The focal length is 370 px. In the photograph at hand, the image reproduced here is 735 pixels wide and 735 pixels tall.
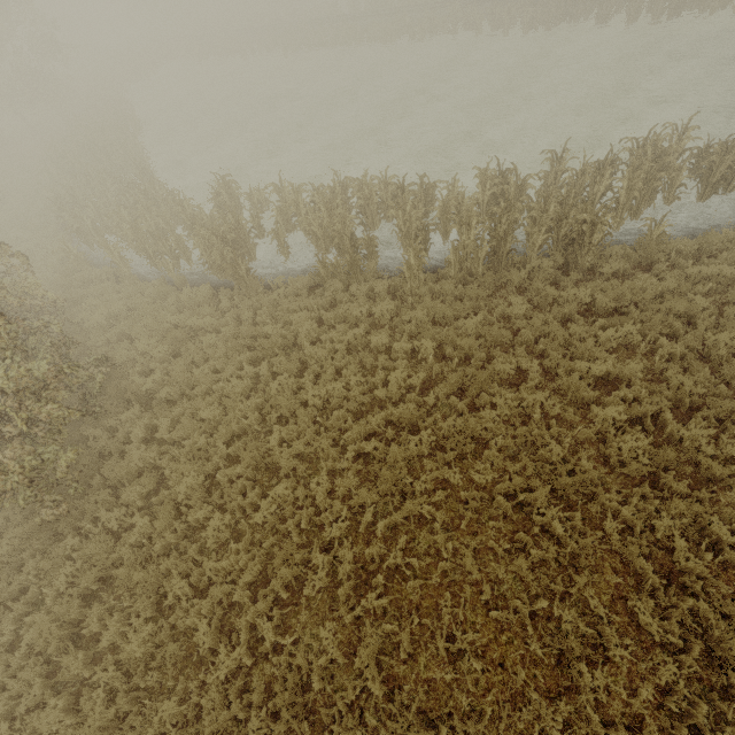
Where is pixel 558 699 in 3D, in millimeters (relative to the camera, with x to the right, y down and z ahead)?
(2661, 4626, 5113)

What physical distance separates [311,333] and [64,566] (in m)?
7.02

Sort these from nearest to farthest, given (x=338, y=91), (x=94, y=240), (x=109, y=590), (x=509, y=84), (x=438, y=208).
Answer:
(x=109, y=590), (x=438, y=208), (x=94, y=240), (x=509, y=84), (x=338, y=91)

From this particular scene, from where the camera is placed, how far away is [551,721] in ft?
15.8

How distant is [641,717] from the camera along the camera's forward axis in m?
4.88

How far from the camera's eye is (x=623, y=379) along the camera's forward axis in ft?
25.7

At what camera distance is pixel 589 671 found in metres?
5.23

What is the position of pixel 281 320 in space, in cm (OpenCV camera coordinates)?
(-250, -136, 1073)

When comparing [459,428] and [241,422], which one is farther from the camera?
[241,422]

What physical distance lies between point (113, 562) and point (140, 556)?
539 millimetres

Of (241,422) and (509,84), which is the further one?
(509,84)

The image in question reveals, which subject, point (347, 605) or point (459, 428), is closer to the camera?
point (347, 605)

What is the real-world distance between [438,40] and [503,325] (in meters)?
30.0

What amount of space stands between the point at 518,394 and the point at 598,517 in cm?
258

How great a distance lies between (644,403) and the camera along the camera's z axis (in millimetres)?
7121

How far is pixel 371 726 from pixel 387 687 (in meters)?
0.49

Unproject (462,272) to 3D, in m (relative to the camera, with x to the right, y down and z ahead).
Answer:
(2.64, -2.64, 10.23)

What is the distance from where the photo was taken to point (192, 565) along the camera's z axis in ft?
22.8

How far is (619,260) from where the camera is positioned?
31.9ft

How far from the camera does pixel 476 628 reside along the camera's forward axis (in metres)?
5.75

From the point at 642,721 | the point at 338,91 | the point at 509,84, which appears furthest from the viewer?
the point at 338,91

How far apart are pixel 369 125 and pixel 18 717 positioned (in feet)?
80.8
